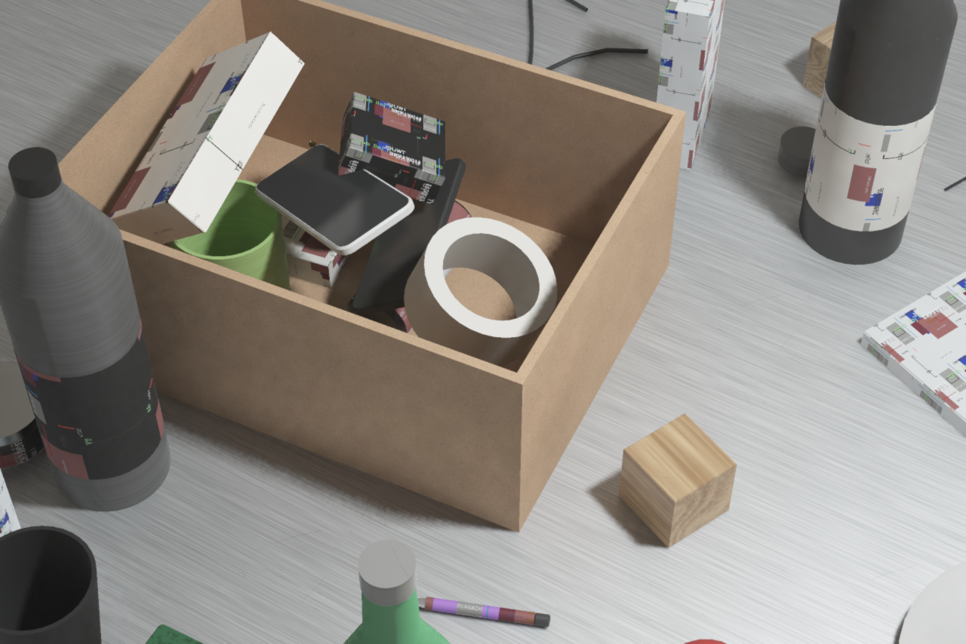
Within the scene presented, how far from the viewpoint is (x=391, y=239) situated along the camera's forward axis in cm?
136.9

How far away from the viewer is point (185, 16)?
167.8 cm

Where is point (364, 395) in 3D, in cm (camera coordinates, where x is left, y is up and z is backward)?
(8.5, -5.2, -124.1)

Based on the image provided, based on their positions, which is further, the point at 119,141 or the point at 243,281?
the point at 119,141

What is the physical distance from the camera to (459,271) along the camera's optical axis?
1.45 meters

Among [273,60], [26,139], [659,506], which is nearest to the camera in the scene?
[659,506]

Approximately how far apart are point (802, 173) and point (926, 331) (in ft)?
0.69

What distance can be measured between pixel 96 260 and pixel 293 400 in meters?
0.22

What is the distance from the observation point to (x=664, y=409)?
1.35 meters

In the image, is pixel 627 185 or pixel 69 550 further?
pixel 627 185

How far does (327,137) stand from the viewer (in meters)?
1.52

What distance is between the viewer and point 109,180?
135.1 centimetres

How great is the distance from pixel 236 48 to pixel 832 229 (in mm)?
506

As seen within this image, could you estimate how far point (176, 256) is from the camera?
1.23 m

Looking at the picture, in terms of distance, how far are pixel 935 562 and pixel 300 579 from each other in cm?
45.8

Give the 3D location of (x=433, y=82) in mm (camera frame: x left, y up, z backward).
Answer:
(40, 195, -1418)

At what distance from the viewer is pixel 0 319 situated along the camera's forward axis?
141.7cm
